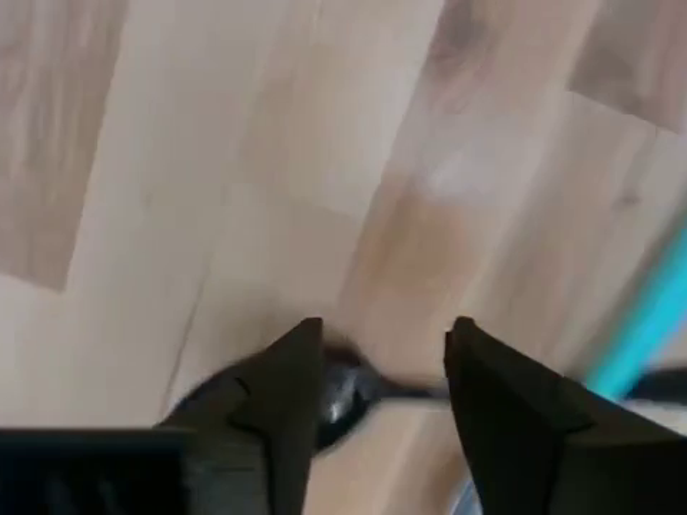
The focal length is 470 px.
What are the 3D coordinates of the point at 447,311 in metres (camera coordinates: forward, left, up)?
(0.150, -0.034, -0.017)

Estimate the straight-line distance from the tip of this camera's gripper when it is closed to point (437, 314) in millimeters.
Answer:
46

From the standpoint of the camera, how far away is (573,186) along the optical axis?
5.59 inches

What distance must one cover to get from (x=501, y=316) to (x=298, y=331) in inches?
3.26

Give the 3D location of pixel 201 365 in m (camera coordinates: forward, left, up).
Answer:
(0.154, 0.048, -0.036)

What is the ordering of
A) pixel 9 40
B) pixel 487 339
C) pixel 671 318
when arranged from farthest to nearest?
pixel 671 318
pixel 9 40
pixel 487 339

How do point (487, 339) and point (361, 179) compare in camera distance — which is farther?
point (361, 179)

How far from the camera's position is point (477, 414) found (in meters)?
0.085

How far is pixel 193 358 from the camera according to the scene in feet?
0.502

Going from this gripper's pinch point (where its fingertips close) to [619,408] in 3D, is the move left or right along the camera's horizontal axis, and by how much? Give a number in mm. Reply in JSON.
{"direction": "right", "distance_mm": 30}

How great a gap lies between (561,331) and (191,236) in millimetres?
124

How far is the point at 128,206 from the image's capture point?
141 millimetres

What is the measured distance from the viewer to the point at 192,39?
0.426 ft

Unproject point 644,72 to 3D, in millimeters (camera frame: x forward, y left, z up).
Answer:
(135, -88, 54)

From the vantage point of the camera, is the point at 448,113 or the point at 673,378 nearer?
the point at 448,113

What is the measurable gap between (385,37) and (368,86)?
0.014 meters

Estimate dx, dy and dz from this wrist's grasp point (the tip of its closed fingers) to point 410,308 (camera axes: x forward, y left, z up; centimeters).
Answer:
(4.1, -1.2, 0.3)

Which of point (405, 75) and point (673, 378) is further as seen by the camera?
point (673, 378)

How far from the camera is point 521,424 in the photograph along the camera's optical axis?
0.226 ft

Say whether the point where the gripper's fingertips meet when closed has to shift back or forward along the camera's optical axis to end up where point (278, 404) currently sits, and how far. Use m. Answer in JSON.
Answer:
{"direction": "back", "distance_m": 0.044}

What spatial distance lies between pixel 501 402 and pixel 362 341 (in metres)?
0.079

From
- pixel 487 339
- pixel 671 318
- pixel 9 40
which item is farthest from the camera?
pixel 671 318

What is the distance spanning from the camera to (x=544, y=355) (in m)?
0.155

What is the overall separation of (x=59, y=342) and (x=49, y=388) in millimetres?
18

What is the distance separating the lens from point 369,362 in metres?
0.153

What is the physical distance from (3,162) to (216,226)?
6.6 cm

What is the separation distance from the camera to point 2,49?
130 millimetres
